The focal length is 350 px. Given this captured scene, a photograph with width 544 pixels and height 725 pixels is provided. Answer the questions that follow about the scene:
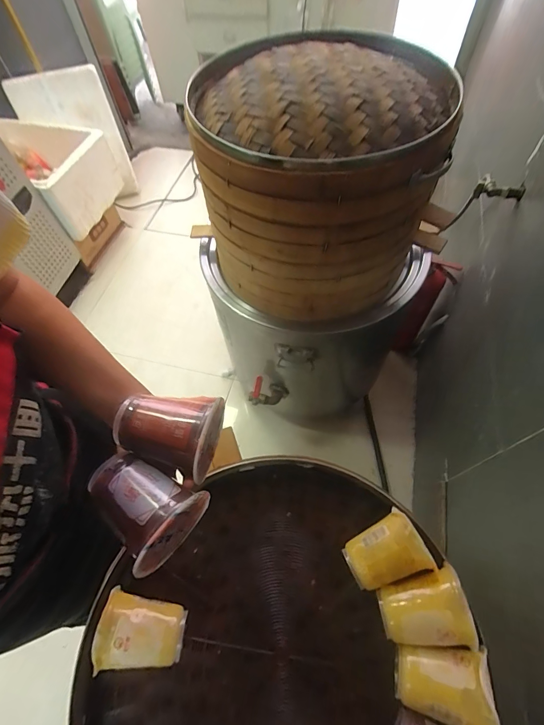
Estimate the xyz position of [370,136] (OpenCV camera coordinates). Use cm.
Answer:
(15.8, -36.3, 56.2)

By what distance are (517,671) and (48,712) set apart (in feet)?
4.25

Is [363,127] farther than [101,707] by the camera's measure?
Yes

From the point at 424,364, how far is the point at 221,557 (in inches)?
46.43

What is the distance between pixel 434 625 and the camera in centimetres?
40.6

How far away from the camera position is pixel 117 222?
199.3 centimetres

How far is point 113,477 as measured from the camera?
32.9cm

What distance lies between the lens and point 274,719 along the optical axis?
42.7cm

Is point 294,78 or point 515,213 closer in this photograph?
point 294,78

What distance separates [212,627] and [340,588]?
182mm

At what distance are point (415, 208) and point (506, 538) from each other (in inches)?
26.43

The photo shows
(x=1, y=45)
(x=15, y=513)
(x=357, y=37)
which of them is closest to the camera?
(x=15, y=513)

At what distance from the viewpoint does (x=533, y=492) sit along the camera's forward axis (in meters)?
0.65

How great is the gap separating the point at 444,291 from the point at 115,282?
1.57m

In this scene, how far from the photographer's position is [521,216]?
871 millimetres

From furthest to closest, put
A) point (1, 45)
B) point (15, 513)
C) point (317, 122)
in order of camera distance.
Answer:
1. point (1, 45)
2. point (317, 122)
3. point (15, 513)

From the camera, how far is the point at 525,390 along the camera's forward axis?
689mm

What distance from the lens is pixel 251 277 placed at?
79.5 cm

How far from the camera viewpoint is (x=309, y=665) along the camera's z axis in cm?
45.2

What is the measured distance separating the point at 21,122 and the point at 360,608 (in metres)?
2.42

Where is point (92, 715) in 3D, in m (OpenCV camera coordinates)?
(-0.223, 0.439, 0.434)

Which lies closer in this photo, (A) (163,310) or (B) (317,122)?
(B) (317,122)

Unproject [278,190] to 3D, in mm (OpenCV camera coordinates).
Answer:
(11, -283, 575)
